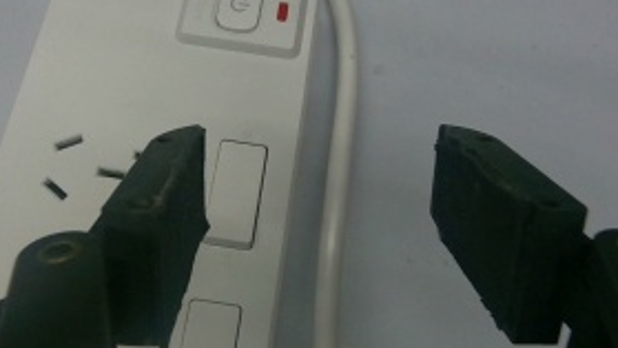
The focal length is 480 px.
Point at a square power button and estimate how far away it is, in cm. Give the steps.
Pixel: (244, 5)
Opposite edges: (184, 2), (300, 19)
Size in the image = sqrt((300 - 184)^2 + (19 - 2)^2) = 117 px
Actual size: about 3.7 cm
Distance = focal length * actual size / size in the image = 480 * 3.7 / 117 = 15.2 cm
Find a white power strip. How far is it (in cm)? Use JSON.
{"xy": [173, 49], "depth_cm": 14.6}
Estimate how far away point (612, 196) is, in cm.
16.4
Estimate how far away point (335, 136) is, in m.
0.155
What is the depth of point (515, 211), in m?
0.074
